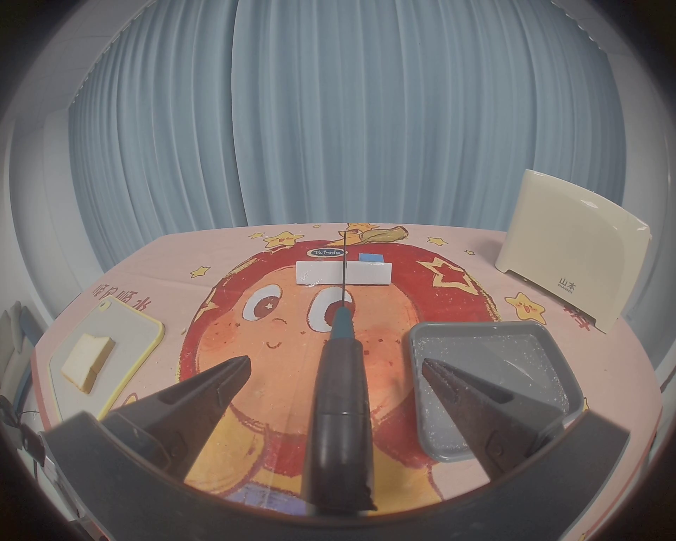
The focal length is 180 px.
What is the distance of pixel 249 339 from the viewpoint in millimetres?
155

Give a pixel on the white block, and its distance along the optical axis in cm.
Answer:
(316,274), 22.1 cm

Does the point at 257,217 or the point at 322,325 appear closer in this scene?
the point at 322,325

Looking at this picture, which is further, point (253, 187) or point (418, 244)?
point (253, 187)

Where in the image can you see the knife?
(340,416)

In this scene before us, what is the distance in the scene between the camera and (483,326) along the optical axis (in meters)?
0.139

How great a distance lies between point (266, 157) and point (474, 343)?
1018mm

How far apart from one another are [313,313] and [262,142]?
940mm

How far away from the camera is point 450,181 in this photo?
761 millimetres

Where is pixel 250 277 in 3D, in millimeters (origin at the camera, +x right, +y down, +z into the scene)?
(-122, 10, 244)

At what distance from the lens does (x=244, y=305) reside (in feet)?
0.644

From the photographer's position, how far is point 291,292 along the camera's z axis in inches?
8.43

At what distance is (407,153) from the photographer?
717 millimetres

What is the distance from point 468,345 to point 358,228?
317 mm

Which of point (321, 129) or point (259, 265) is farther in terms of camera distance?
point (321, 129)

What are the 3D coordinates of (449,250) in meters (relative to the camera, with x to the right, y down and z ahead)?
(0.202, -0.036, 0.296)

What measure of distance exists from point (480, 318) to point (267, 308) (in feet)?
0.758

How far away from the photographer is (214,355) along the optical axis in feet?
0.453

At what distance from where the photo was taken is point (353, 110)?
64.6 centimetres
